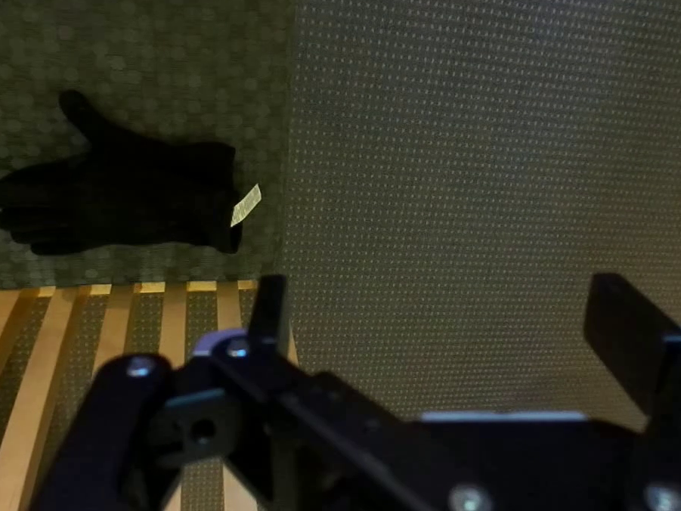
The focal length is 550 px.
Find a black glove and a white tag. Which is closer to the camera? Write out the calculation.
Black glove: pixel (129, 193), depth ≈ 56.7 cm
White tag: pixel (245, 205), depth ≈ 62.7 cm
Depths: 56.7 < 62.7
Closer to the camera: black glove
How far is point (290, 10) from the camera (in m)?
0.584
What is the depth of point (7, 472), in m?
0.468
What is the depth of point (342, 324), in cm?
163.1
